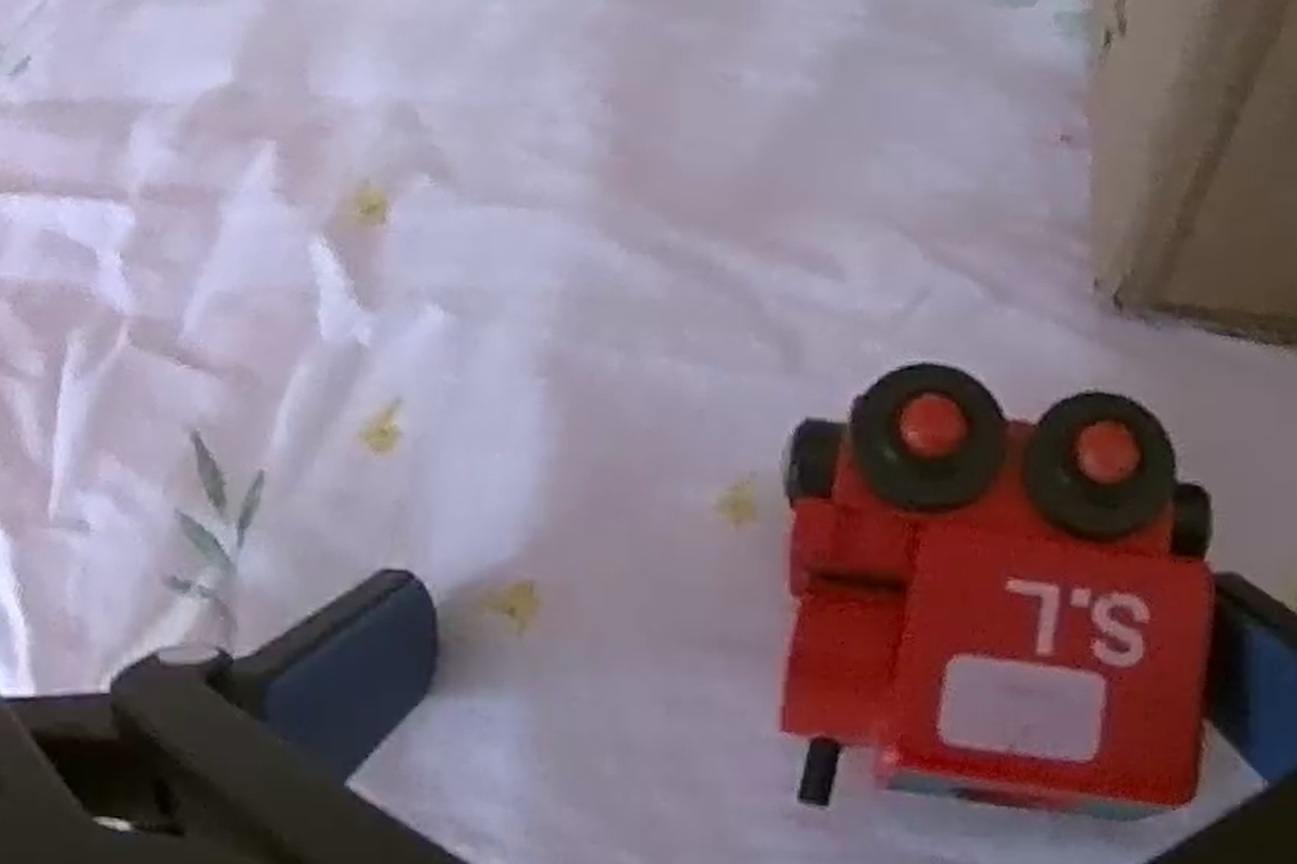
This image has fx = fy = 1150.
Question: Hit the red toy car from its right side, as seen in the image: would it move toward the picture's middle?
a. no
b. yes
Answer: b

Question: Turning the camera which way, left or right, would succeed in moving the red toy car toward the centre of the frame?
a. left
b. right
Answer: b

